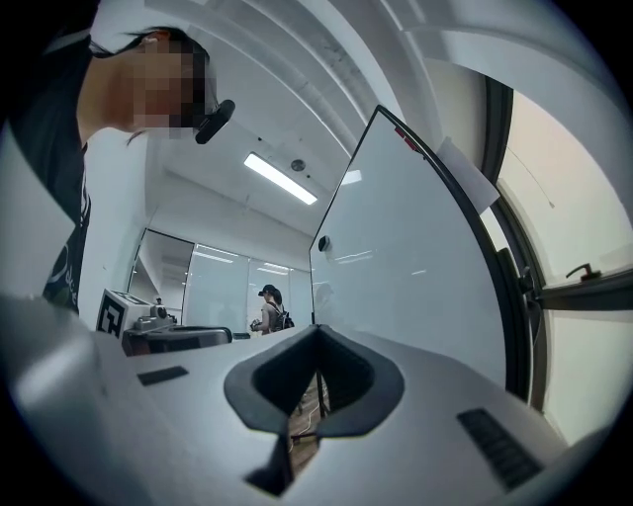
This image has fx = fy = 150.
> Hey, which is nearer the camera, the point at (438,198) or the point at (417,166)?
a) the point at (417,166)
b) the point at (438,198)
b
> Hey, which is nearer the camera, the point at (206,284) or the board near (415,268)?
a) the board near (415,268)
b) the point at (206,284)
a
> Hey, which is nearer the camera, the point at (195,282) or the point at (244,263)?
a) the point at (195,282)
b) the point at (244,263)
a
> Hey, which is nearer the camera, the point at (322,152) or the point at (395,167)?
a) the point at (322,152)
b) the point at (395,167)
b
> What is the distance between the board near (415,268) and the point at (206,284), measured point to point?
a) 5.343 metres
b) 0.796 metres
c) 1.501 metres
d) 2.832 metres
d
